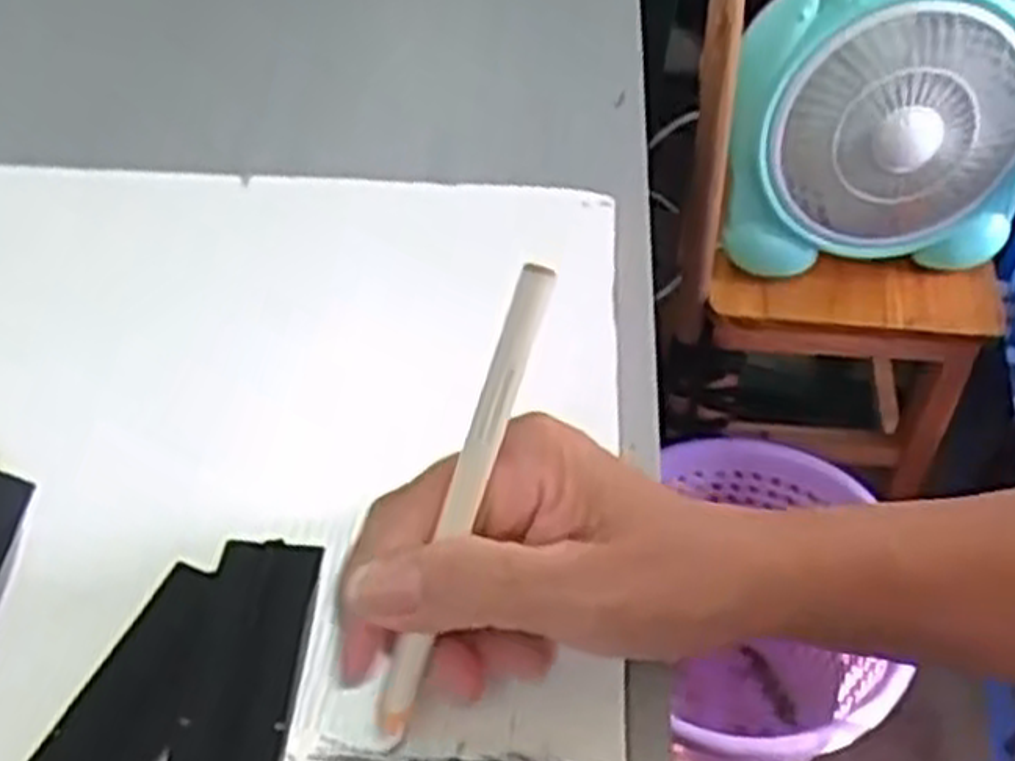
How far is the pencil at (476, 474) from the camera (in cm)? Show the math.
Edge pixels: (542, 266), (384, 739)
Actual size across the line of sight ≈ 12.9 cm
Size in the image = sqrt((542 - 384)^2 + (739 - 266)^2) = 499 px
Focal length ≈ 1180 px
Depth = focal length * actual size / size in the image = 1180 * 12.9 / 499 = 30.5 cm
